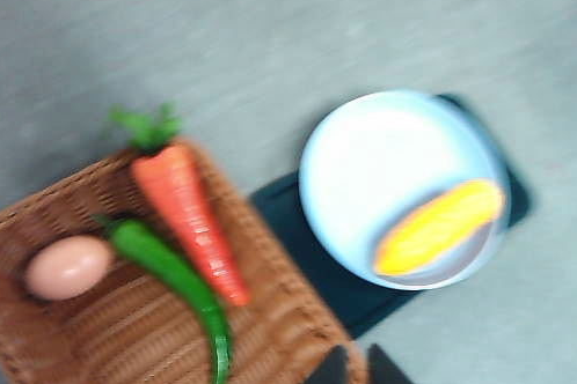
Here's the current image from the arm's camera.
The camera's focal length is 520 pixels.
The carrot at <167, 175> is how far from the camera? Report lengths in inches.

15.8 inches.

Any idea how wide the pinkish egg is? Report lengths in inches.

1.7 inches.

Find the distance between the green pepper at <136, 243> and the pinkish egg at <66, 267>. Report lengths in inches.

2.0 inches.

